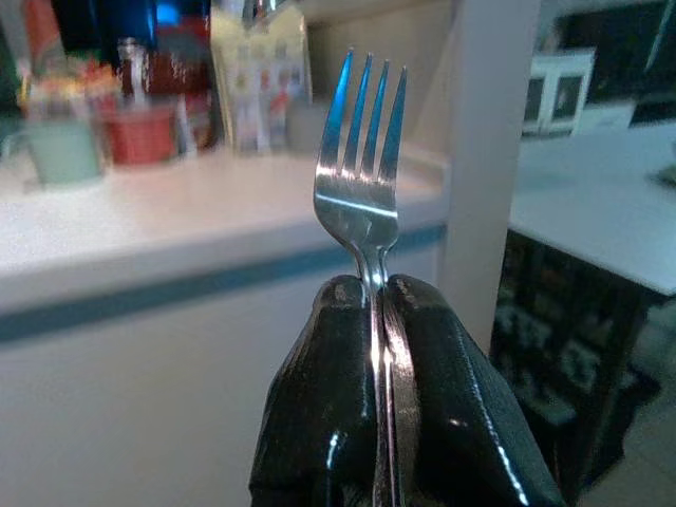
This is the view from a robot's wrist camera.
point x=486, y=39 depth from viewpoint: 0.404 metres
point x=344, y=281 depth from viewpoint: 0.091 metres
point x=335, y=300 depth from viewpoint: 0.082 metres
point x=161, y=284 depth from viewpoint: 0.380 metres
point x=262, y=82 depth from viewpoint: 0.667 metres
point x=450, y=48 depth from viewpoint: 0.412 metres
